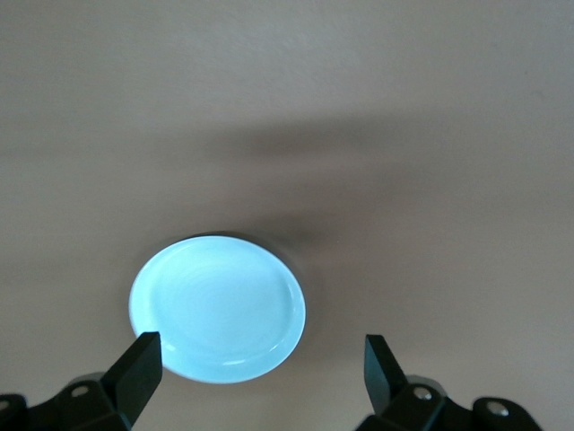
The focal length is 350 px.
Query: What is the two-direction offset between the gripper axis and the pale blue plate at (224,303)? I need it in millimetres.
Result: left: 59, then down: 61
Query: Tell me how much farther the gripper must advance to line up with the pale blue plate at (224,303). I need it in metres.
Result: 0.22
